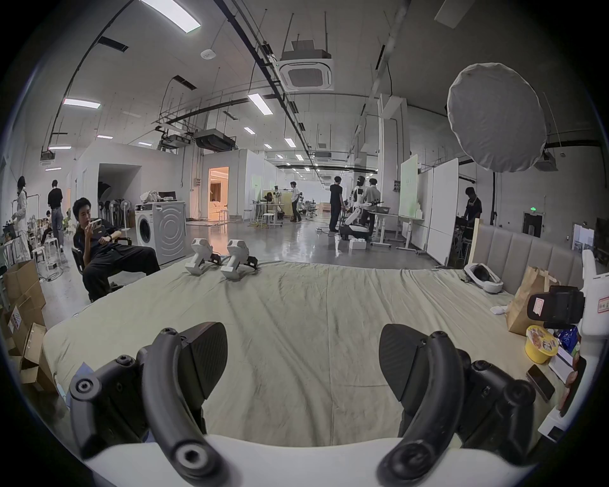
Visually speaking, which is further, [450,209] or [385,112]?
[385,112]

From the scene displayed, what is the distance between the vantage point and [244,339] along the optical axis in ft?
1.387

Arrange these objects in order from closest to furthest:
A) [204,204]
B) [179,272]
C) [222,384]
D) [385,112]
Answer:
[222,384]
[179,272]
[385,112]
[204,204]

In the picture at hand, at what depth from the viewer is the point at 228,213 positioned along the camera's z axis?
6.944 m

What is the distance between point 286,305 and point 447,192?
127.01 inches

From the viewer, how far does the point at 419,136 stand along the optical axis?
17.399ft

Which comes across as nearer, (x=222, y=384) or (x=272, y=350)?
(x=222, y=384)

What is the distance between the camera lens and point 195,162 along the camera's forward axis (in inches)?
241.05

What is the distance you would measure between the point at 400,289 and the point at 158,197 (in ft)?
9.327

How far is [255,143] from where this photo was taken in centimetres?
689.0

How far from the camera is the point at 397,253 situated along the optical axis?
3.374 m

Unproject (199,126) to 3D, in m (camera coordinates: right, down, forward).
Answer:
(-4.143, -4.676, 5.341)

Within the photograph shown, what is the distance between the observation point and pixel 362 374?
324mm

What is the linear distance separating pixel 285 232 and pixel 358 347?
477.1 cm

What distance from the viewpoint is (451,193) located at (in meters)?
2.200

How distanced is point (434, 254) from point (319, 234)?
295.9 cm

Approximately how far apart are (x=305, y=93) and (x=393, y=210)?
5.160 m

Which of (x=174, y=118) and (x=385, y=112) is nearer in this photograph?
(x=385, y=112)

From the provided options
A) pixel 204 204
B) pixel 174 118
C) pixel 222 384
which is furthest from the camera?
pixel 204 204

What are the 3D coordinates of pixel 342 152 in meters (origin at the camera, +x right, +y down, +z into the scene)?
(1.645, -3.998, 7.065)

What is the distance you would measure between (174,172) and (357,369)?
829.5 centimetres

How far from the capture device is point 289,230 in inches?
209.35

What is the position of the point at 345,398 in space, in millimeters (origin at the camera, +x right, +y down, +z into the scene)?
(80, 303, 263)
